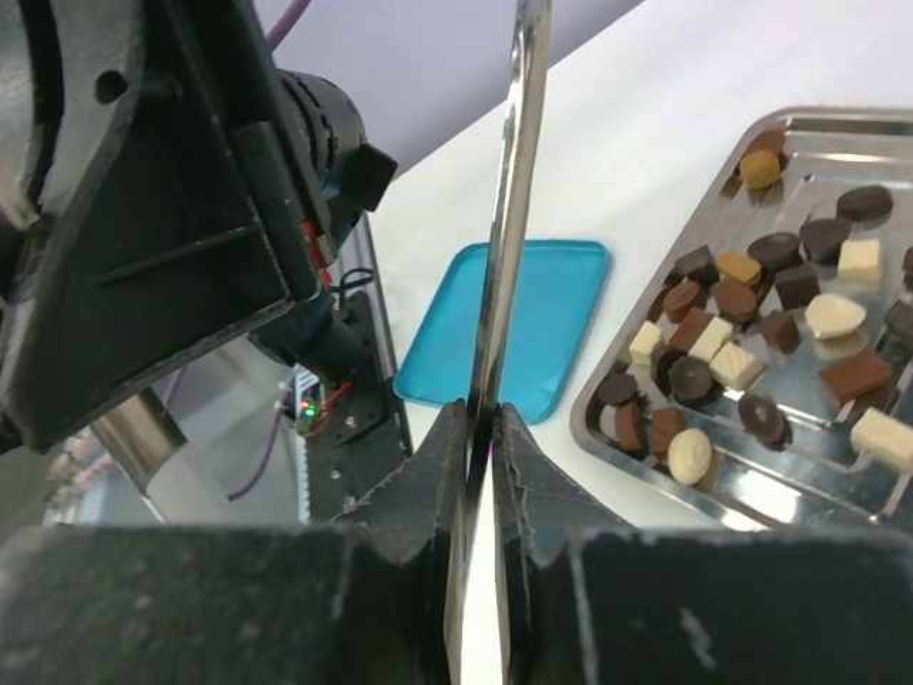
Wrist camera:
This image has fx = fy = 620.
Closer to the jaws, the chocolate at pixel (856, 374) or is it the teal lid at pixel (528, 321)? The chocolate.
